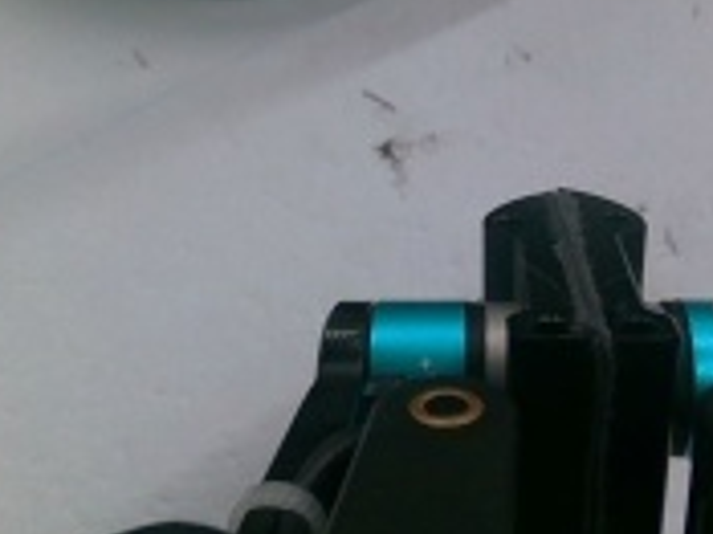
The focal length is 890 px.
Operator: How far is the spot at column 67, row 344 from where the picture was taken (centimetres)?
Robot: 15.7 centimetres.
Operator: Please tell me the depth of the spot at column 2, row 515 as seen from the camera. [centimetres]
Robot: 14.1 centimetres.
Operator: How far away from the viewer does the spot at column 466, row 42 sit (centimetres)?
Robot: 19.5 centimetres.
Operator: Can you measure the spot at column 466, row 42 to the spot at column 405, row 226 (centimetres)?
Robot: 5.2 centimetres.
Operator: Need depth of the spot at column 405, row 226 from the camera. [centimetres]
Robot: 16.9 centimetres.
